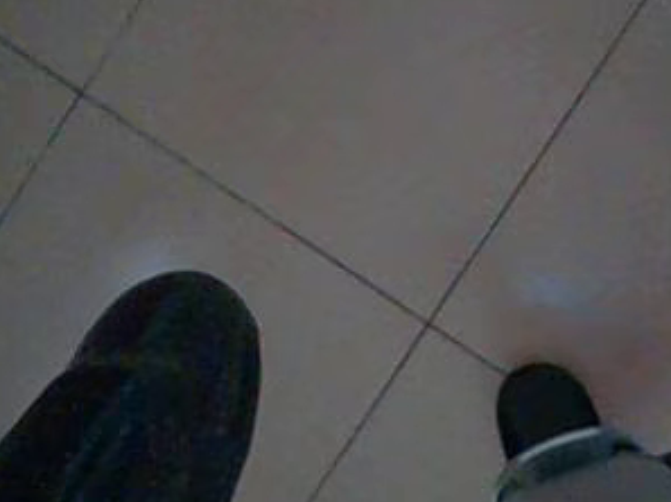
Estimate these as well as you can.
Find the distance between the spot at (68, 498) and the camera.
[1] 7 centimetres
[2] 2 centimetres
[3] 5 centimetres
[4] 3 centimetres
1
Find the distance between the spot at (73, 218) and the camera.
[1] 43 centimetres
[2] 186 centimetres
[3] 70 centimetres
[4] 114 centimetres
3
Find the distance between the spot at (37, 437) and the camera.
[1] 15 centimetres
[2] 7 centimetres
2
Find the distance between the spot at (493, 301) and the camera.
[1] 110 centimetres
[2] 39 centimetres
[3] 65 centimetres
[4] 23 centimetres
3
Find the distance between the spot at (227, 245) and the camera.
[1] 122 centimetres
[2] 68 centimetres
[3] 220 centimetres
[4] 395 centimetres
2
